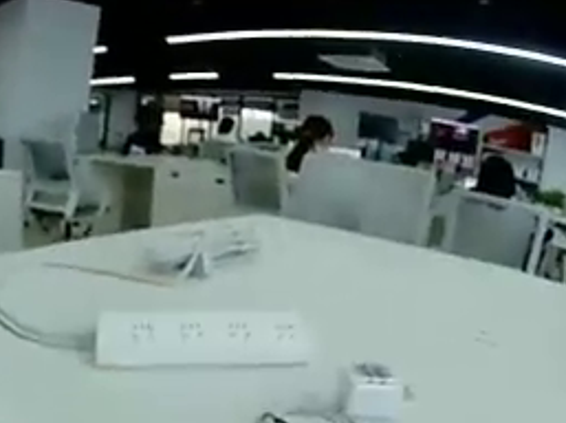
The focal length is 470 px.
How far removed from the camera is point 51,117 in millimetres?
4129

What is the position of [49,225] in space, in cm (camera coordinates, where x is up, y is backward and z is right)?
(-5.3, -327.1, -178.5)

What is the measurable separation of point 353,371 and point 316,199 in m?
1.259

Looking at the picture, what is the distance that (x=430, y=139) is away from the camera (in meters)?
5.202

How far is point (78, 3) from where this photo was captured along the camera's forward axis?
4352 mm

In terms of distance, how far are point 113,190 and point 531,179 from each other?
14.398ft

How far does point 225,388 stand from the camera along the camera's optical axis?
369 mm

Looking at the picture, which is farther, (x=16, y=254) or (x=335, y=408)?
(x=16, y=254)

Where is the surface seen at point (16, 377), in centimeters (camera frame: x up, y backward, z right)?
(-13.2, -32.6, -22.5)

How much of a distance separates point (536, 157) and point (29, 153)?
5.122 metres

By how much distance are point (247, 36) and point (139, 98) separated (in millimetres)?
1532

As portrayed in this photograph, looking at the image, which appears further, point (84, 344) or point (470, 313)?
point (470, 313)

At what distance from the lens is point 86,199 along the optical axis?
3435 mm

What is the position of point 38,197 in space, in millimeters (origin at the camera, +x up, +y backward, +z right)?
(177, -3274, -1881)

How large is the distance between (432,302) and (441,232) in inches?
62.23

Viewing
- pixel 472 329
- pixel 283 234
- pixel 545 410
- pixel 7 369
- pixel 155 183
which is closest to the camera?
pixel 7 369

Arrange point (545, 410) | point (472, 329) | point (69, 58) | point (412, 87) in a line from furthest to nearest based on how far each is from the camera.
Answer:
point (412, 87) > point (69, 58) > point (472, 329) > point (545, 410)

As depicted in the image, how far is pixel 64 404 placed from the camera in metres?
0.304

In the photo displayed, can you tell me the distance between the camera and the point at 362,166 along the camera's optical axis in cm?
149.8

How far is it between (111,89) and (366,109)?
10.404 feet

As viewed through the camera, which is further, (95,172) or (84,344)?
(95,172)

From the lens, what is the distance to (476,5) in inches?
159.38

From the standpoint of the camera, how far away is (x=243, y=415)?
33.1 centimetres
